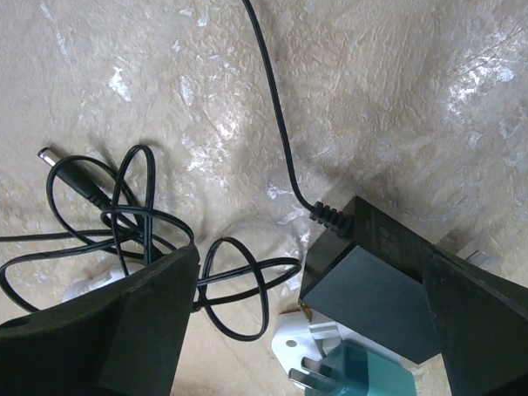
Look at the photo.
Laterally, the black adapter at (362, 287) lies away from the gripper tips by 21 millimetres right.
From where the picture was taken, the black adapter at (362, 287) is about 152 millimetres away.
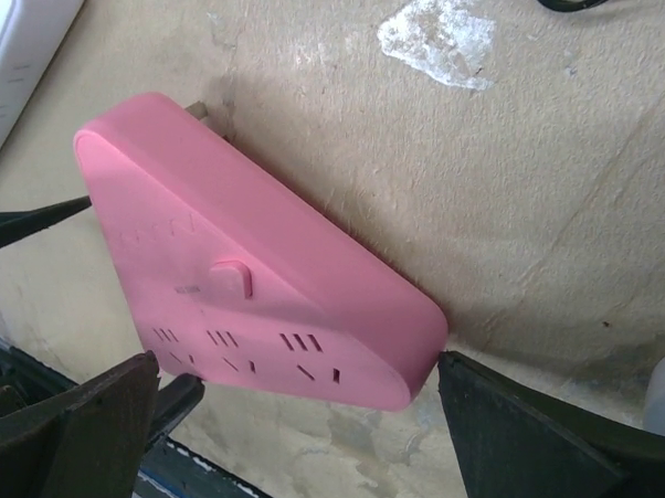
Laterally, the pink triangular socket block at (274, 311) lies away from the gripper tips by 7 millimetres left.
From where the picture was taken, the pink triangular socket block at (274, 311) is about 147 millimetres away.
